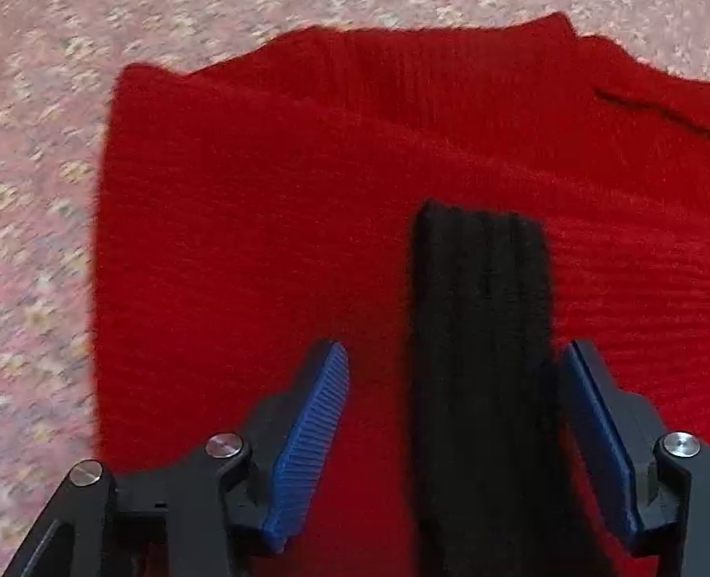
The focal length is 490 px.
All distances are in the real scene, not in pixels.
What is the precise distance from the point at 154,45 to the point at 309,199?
100 millimetres

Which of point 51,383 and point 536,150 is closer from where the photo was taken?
point 51,383

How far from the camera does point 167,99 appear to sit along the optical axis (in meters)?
0.13

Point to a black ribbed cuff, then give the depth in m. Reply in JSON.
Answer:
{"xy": [489, 408], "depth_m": 0.112}

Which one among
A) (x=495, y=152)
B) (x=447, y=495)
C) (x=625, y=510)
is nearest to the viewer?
(x=625, y=510)

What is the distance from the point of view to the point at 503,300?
0.392ft

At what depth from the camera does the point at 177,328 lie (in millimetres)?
115

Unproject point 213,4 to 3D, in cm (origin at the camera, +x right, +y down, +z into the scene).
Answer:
(-6.2, -10.9, 16.8)

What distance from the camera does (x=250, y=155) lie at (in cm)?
12.7

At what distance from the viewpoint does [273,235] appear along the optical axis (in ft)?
0.41

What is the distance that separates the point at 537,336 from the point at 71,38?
200 mm

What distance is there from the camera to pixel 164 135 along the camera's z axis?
0.12 meters

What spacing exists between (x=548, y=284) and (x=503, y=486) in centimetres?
5.4

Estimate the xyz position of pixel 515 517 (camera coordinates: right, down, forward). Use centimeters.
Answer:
(3.4, 5.5, 10.2)

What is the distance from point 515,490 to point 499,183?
3.33 inches

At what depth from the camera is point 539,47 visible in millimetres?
169

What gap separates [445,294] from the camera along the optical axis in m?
0.12

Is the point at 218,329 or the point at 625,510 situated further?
the point at 218,329

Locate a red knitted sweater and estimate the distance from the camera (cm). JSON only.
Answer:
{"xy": [657, 264], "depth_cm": 12.9}
